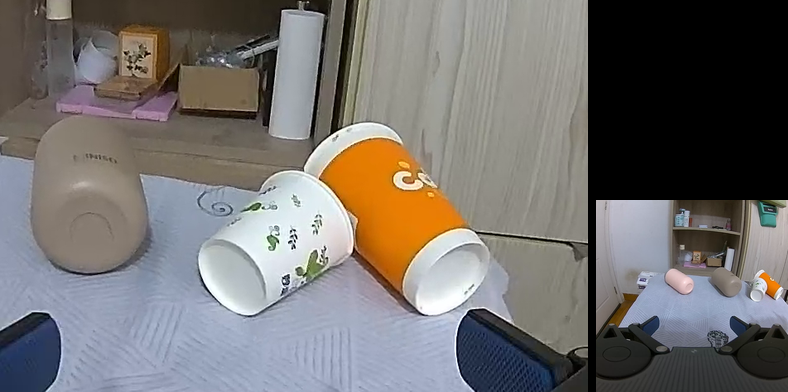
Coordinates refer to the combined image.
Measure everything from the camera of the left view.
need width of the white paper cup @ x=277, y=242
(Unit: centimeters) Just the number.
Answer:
5.9
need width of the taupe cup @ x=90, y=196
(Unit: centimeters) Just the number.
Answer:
7.2
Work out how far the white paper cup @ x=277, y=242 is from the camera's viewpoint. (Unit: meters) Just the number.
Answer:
0.357
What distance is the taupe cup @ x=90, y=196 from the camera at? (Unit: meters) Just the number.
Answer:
0.363
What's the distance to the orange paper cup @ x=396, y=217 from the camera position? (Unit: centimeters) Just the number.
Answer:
39.0
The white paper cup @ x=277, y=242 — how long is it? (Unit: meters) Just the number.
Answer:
0.100
